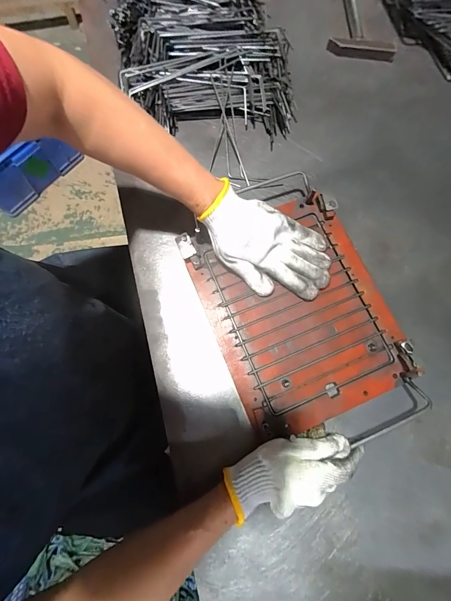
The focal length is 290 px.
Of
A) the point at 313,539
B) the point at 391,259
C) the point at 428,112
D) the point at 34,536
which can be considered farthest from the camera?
the point at 428,112

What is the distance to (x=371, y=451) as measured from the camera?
0.38 meters

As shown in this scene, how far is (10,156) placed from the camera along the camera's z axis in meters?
1.03

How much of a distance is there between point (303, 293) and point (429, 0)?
60.2 cm

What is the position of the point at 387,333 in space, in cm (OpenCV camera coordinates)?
(22.3, 4.5, 40.5)

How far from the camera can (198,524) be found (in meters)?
0.30

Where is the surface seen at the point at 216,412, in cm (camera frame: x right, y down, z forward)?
(-1.2, 14.8, 38.8)

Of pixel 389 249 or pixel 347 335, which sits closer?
pixel 347 335

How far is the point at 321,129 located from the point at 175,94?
0.833 feet

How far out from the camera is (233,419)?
1.260 ft

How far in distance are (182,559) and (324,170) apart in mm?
551

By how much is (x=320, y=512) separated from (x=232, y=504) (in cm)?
12.9

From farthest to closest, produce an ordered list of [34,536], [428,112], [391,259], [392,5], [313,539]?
[392,5] → [428,112] → [391,259] → [313,539] → [34,536]

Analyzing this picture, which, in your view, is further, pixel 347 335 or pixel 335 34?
pixel 335 34

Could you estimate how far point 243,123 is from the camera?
1.643ft

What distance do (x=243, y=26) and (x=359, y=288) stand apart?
46.8 cm

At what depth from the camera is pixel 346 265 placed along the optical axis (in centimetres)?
43.1

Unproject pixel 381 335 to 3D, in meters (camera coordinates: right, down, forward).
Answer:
(0.215, 0.048, 0.405)

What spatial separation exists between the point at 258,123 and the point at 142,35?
0.753 feet

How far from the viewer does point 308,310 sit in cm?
41.2

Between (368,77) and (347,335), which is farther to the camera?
(368,77)

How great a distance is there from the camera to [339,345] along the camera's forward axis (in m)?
0.40

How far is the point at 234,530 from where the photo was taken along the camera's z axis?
0.35 meters
